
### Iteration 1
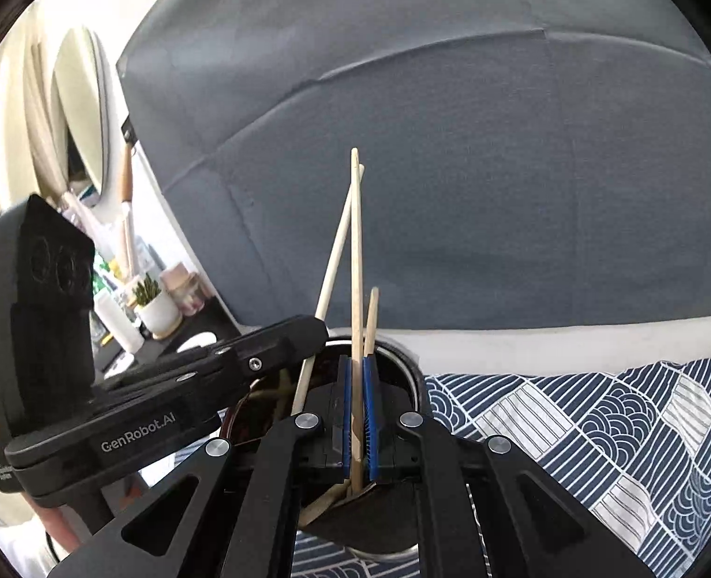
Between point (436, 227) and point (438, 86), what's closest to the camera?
point (438, 86)
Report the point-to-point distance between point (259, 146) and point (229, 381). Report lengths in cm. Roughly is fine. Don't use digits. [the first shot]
twenty-nine centimetres

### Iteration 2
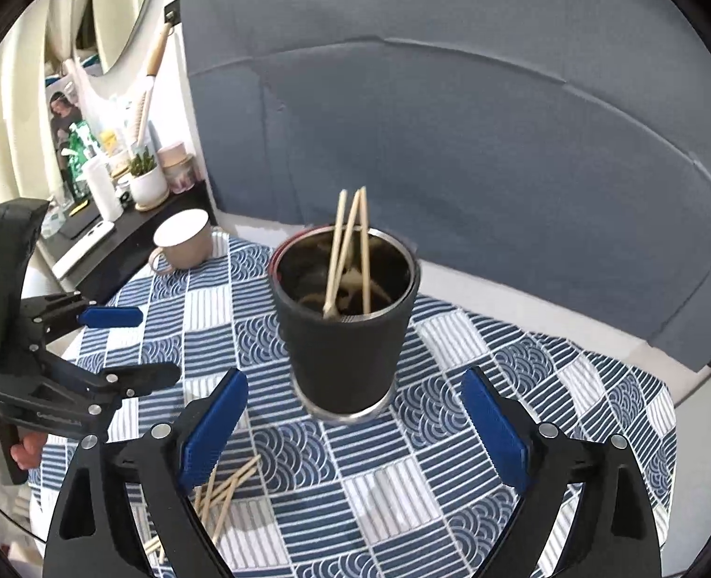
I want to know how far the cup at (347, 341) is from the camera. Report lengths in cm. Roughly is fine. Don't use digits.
eighteen centimetres
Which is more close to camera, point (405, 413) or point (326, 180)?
point (405, 413)
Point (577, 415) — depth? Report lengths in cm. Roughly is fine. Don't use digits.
twenty-six centimetres

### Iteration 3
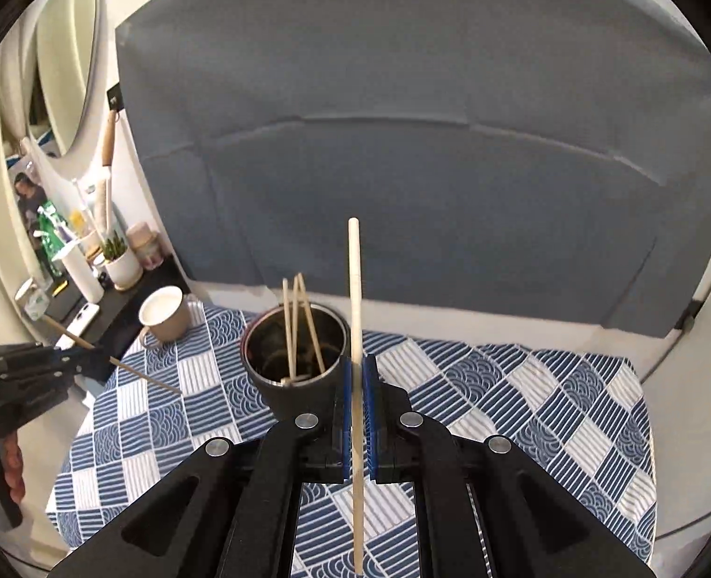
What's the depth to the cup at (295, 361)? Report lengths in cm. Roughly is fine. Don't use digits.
thirty centimetres
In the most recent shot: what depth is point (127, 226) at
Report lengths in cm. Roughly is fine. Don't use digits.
fifty-five centimetres
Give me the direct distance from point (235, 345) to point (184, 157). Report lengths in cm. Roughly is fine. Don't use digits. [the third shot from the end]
thirty-nine centimetres

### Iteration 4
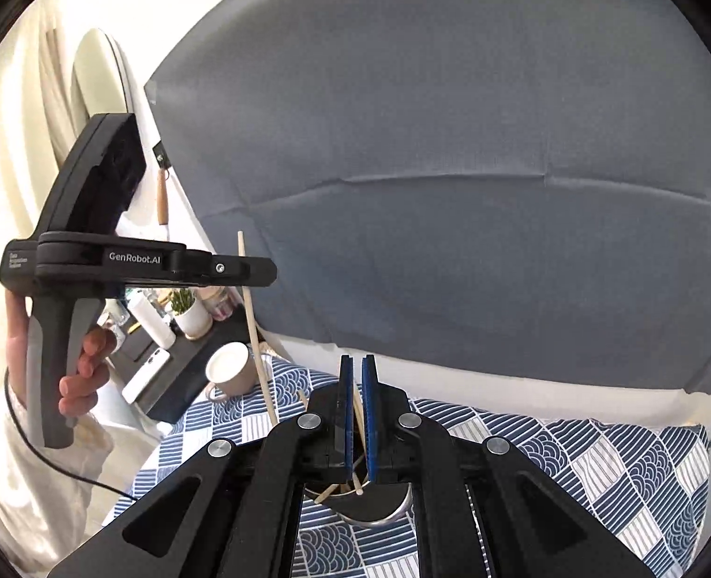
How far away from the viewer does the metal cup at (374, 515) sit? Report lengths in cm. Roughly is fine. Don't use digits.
twenty-seven centimetres
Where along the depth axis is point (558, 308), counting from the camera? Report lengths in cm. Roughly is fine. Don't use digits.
twenty-eight centimetres
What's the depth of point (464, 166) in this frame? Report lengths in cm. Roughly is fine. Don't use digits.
twenty-four centimetres
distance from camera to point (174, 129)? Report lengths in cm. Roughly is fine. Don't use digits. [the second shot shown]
forty-six centimetres
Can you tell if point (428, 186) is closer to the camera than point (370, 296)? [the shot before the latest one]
yes
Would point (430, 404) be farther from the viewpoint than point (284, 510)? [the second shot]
yes
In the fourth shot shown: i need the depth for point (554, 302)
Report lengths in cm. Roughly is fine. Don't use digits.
twenty-seven centimetres
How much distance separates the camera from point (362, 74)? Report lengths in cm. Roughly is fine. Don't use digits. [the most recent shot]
twenty-two centimetres
